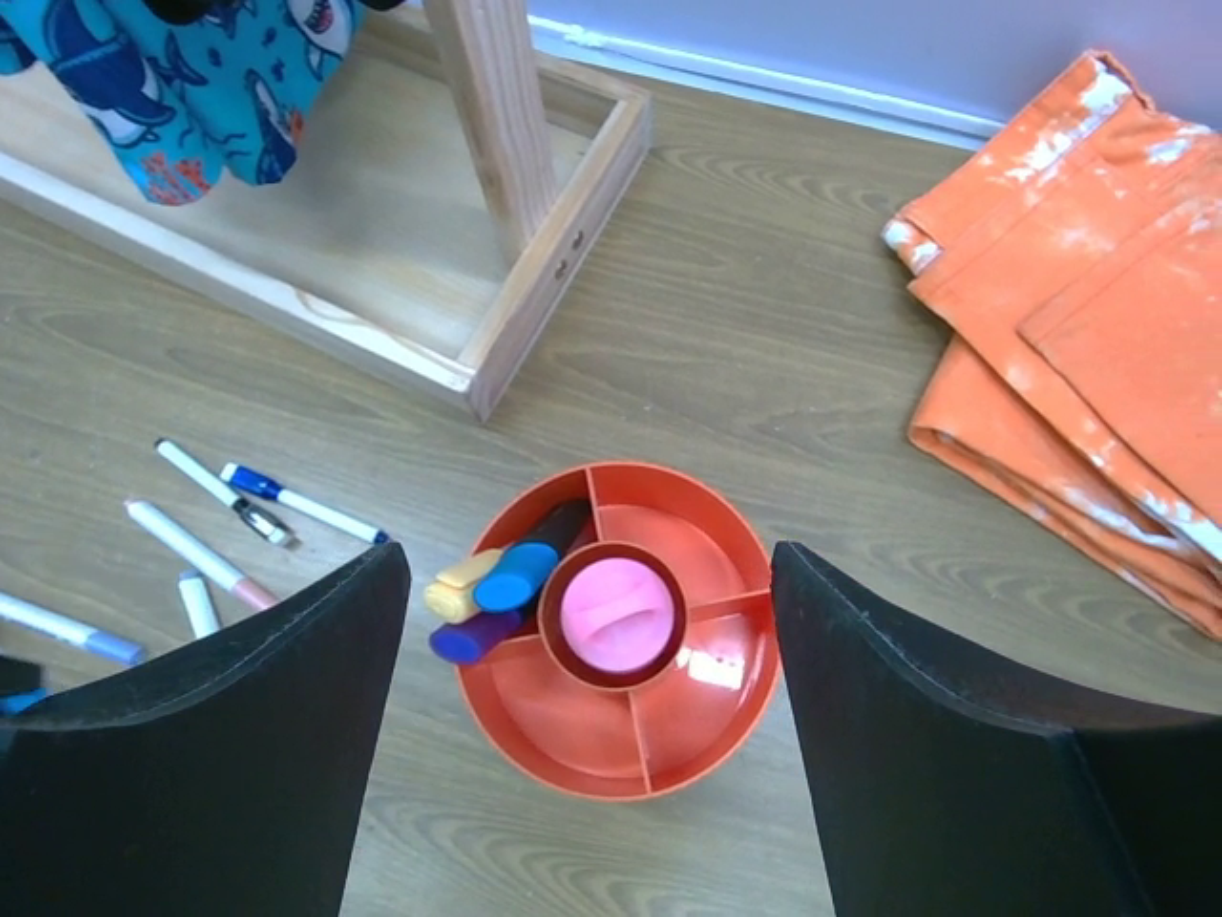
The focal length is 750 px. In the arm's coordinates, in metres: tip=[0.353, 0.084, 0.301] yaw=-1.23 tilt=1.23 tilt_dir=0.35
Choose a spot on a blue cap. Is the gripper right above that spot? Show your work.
Blue cap: at (468, 640)
Going straight down, the gripper lands at: (617, 642)
Error right in the image ≈ -0.063 m
Error up in the image ≈ 0.006 m
Image right, in the arm's axes = (cos(yaw), sin(yaw)) = (cos(-1.23), sin(-1.23)) = (0.334, -0.942)
Image up, in the arm's axes = (-sin(yaw), cos(yaw)) = (0.942, 0.334)
Move = error right × image right + error up × image up = -0.063 × (0.334, -0.942) + 0.006 × (0.942, 0.334) = (-0.015, 0.061) m
Goal = tip + move = (0.353, 0.084) + (-0.015, 0.061) = (0.338, 0.145) m
Distance to move = √((-0.015)² + 0.061²) = 0.063 m
Lined up (within 0.02 m)? 0.063 ≥ 0.02, so no
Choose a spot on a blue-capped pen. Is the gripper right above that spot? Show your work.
Blue-capped pen: at (239, 476)
Going straight down, the gripper lands at: (617, 642)
Error right in the image ≈ -0.234 m
Error up in the image ≈ 0.119 m
Image right, in the arm's axes = (cos(yaw), sin(yaw)) = (cos(-1.23), sin(-1.23)) = (0.334, -0.942)
Image up, in the arm's axes = (-sin(yaw), cos(yaw)) = (0.942, 0.334)
Move = error right × image right + error up × image up = -0.234 × (0.334, -0.942) + 0.119 × (0.942, 0.334) = (0.034, 0.260) m
Goal = tip + move = (0.353, 0.084) + (0.034, 0.260) = (0.387, 0.344) m
Distance to move = √(0.034² + 0.260²) = 0.262 m
Lined up (within 0.02 m)? 0.262 ≥ 0.02, so no
